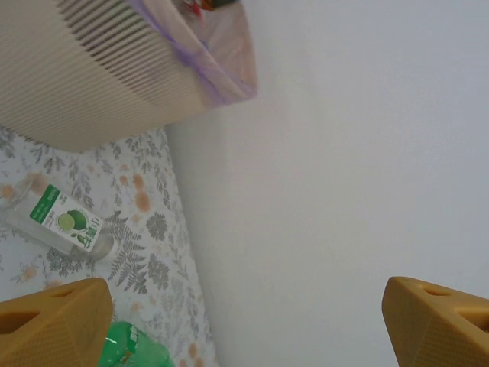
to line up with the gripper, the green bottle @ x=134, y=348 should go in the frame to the right.
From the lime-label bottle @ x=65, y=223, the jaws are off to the right as seen in the photo.
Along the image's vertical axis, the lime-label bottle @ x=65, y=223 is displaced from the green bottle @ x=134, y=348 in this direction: up.
